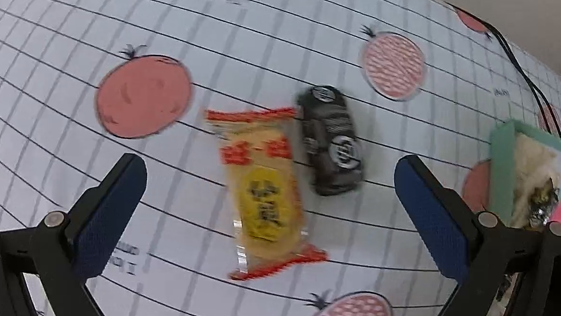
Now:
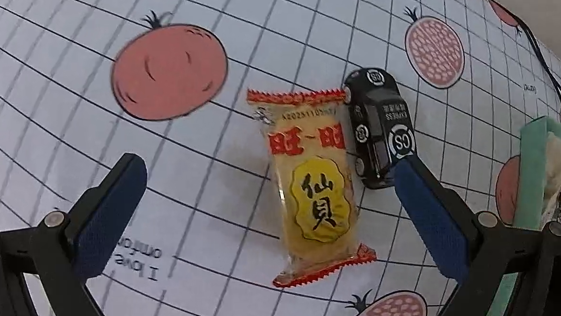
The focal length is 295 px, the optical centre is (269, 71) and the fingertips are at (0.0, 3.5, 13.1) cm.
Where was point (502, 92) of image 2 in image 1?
[469, 99]
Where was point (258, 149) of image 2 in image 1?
[215, 161]
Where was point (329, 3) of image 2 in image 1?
[286, 28]
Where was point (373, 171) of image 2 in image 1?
[320, 179]
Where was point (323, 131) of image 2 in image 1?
[270, 144]
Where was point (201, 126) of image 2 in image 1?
[169, 142]
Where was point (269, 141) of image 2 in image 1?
[223, 153]
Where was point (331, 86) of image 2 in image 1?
[284, 104]
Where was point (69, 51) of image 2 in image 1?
[60, 80]
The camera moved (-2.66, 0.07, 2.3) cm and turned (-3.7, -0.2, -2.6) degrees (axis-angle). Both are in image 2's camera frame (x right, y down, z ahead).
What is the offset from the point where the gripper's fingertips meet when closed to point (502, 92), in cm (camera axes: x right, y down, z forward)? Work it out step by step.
In image 1: (469, 99)
Lens distortion: too large to triangulate
Estimated depth ≈ 20.6 cm
Right of the camera ≈ 21.2 cm
Down from the camera ≈ 1.9 cm
From the fingertips = (right, down, depth) - fingertips = (21.2, 1.9, 20.6) - (0.0, 3.5, 13.1) = (21.2, -1.6, 7.5) cm
Between the fingers? no
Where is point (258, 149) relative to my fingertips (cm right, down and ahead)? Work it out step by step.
In image 1: (215, 161)
Lens distortion: small
Without the rotation = (215, 161) rotated by (3.7, 0.2, 2.6) degrees = (213, 138)
Parallax in x = 213 - 258 = -45 px
Pixels from centre = 213 - 269 = -56 px
Depth = (focal length · move right - pixels from centre · move ahead) / parallax = (295 · (-2.66) - (-56) · 2.3) / (-45) = (-784.7 - (-128.8)) / (-45) = -655.9 / (-45) = 14.6 cm
Right of the camera ≈ -0.6 cm
Down from the camera ≈ 4.0 cm
From the fingertips = (right, down, depth) - fingertips = (-0.6, 4.0, 14.6) - (0.0, 3.5, 13.1) = (-0.6, 0.5, 1.5) cm
Between the fingers? maybe
